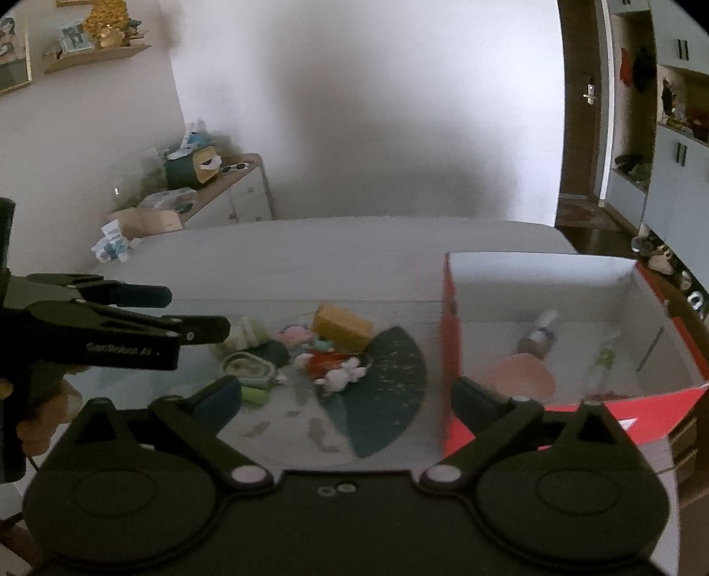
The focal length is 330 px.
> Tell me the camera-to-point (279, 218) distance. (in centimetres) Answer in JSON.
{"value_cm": 142.0}
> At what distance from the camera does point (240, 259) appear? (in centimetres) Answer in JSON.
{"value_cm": 62.5}
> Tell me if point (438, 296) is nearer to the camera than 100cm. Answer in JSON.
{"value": true}
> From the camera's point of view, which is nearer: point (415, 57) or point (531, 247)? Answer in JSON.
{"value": "point (531, 247)"}
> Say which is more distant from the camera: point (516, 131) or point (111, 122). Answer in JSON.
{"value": "point (516, 131)"}
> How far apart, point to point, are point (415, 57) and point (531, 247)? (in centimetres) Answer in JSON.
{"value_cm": 85.3}
